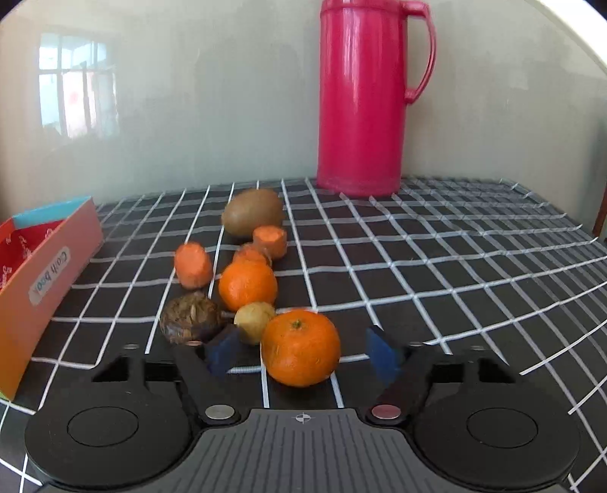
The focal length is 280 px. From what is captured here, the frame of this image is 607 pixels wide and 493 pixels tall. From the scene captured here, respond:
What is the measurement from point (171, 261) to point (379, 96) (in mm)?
327

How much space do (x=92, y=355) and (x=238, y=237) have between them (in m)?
0.17

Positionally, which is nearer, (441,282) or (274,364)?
(274,364)

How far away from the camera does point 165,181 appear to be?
44.7cm

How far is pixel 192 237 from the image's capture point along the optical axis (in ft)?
0.96

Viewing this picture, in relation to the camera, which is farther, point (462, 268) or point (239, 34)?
point (239, 34)

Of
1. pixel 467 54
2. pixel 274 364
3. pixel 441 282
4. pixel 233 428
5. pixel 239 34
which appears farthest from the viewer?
pixel 467 54

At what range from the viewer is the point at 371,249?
0.27 meters

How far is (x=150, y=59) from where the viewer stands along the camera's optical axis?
12.94 inches

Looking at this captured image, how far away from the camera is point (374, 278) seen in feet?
0.76

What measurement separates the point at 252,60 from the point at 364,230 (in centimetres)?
33.2

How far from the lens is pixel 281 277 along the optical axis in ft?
0.77

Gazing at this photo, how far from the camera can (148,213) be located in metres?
0.35

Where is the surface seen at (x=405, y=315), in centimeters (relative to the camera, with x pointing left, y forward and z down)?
(-7.4, 19.3, 3.9)

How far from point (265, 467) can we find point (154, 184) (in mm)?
511

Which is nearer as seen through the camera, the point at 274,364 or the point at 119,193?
the point at 274,364

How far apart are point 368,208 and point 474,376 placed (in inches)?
11.92

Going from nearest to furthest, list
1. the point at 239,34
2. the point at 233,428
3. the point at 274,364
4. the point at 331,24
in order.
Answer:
the point at 233,428
the point at 274,364
the point at 331,24
the point at 239,34

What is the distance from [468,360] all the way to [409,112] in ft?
1.64

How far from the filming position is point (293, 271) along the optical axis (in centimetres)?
24.0

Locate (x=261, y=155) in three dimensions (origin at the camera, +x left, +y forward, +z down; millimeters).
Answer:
(71, 456, -181)

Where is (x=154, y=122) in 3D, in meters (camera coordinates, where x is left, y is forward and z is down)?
(0.252, 0.390, -0.237)

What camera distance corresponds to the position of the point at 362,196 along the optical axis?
0.39m
